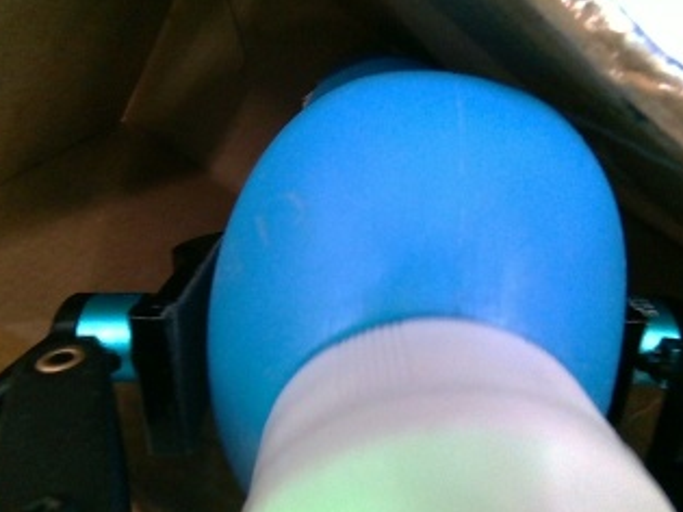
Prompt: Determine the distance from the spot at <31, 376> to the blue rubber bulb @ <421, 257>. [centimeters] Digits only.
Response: 6.5

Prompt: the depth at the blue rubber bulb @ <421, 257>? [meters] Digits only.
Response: 0.074

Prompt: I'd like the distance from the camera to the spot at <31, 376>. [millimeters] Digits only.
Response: 73

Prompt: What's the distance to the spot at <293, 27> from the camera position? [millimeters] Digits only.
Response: 193

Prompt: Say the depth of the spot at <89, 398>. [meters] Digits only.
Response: 0.070

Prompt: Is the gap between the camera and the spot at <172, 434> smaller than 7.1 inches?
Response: yes

